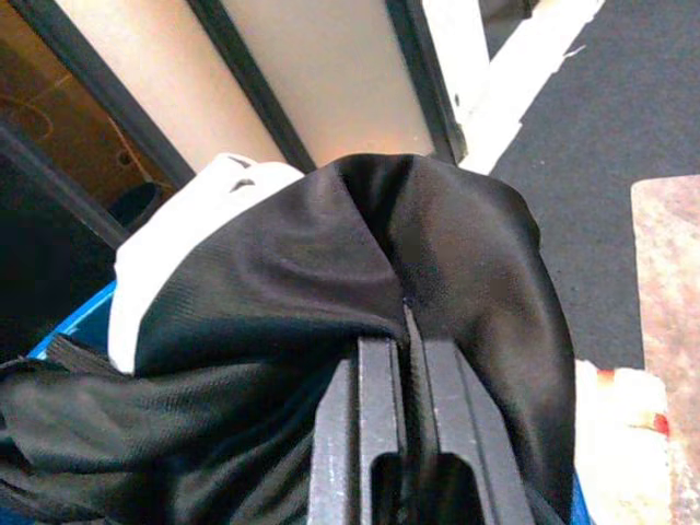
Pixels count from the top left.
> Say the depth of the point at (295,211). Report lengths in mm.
about 127 millimeters
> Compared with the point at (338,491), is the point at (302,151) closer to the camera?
nope
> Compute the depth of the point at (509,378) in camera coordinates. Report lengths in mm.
about 99 millimeters
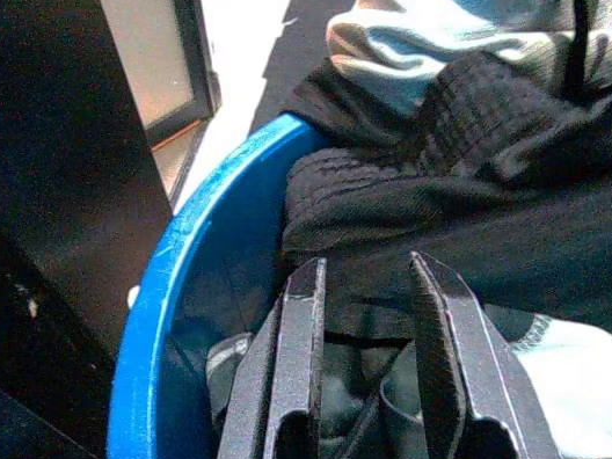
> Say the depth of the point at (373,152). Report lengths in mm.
about 202 millimeters
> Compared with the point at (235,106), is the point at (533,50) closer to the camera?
yep
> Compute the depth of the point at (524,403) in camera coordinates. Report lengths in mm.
about 70 millimeters
